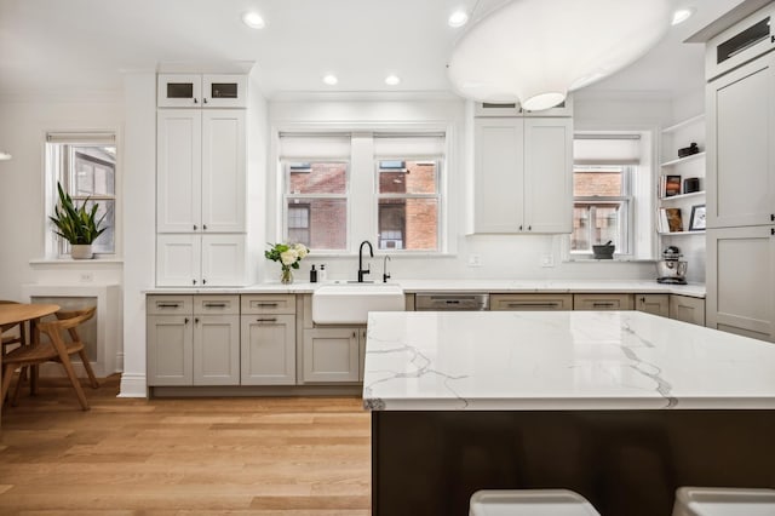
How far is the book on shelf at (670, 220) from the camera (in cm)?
355.1
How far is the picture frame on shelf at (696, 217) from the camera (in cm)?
337.8
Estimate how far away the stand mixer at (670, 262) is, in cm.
336.7
